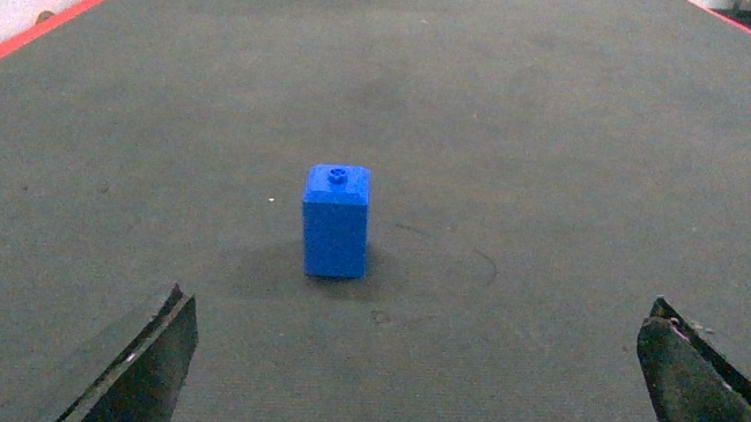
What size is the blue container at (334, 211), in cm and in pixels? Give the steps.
True span ≈ 8.1 cm
Endpoints: (332, 276), (337, 165)
Span in pixels = √((337 - 332)² + (276 - 165)²) = 111 px
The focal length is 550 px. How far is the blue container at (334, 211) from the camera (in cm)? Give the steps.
Depth = focal length · true span / span in pixels = 550 · 8.1 / 111 = 40.1 cm
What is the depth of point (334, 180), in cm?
37.5
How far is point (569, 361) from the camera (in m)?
0.345
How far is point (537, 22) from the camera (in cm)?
104.5
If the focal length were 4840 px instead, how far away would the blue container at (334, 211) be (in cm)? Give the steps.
Depth = focal length · true span / span in pixels = 4840 · 8.1 / 111 = 353.2 cm
